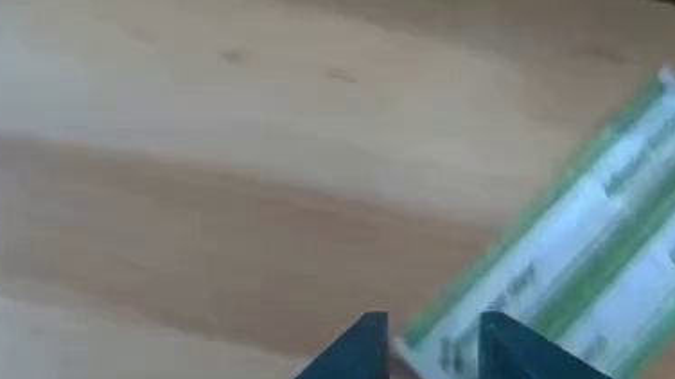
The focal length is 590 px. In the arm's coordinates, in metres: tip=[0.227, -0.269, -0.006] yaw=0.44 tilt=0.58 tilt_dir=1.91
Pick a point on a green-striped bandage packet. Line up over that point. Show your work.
Green-striped bandage packet: at (623, 243)
Spot straight below the gripper: (436, 337)
Gap right in the picture ≈ 0.042 m
Gap up in the picture ≈ 0.020 m
Picture right, in the arm's axes = (cos(yaw), sin(yaw)) = (cos(0.44), sin(0.44)) = (0.905, 0.426)
Picture up, in the arm's axes = (-sin(yaw), cos(yaw)) = (-0.426, 0.905)
Move = gap right * picture right + gap up * picture up = 0.042 * (0.905, 0.426) + 0.020 * (-0.426, 0.905) = (0.029, 0.036) m
Goal = tip + move = (0.227, -0.269) + (0.029, 0.036) = (0.256, -0.233) m
Length of the move = sqrt(0.029^2 + 0.036^2) = 0.046 m
Lined up before the move (within 0.02 m)? 0.046 >= 0.02, so no
